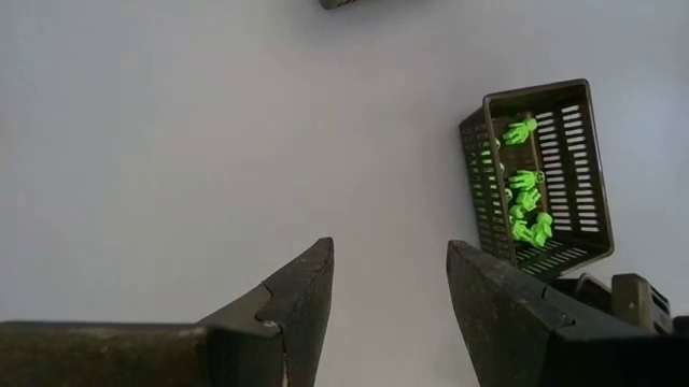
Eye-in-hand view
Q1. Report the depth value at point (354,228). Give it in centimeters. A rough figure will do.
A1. The camera is 29 cm from point (354,228).

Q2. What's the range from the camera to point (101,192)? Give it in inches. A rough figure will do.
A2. I'd say 9 in.

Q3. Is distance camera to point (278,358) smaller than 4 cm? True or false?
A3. false

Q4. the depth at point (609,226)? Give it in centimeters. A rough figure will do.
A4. I'd say 31 cm.

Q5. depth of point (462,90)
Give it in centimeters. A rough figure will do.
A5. The camera is 32 cm from point (462,90).

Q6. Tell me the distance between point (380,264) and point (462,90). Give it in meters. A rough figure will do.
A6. I'd say 0.17 m.

